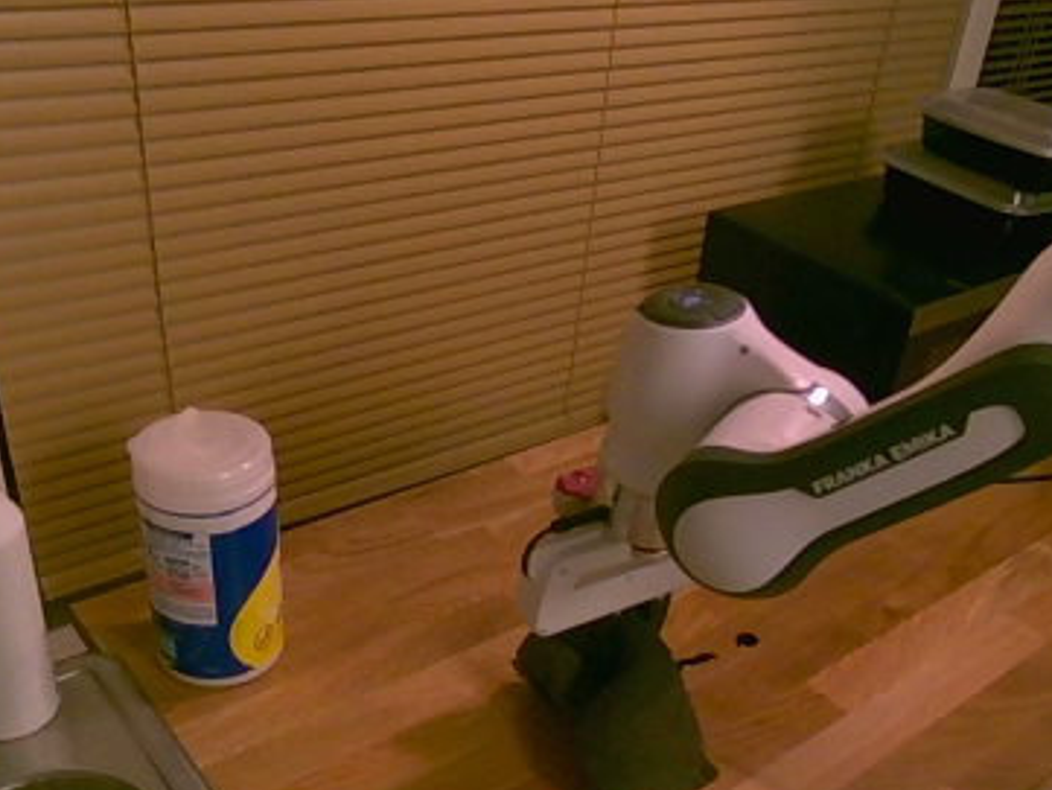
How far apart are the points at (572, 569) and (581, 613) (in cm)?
5.1
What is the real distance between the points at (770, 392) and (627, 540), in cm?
15.5
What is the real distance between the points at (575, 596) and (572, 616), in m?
0.02
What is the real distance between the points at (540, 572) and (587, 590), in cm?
4.2
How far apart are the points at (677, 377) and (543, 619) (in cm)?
21.2
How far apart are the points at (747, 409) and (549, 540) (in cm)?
17.3
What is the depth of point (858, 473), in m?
0.62
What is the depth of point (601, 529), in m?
0.83
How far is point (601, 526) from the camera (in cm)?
83.0
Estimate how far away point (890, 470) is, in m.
0.61
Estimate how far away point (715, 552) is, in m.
0.67
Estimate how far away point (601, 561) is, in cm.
83.0
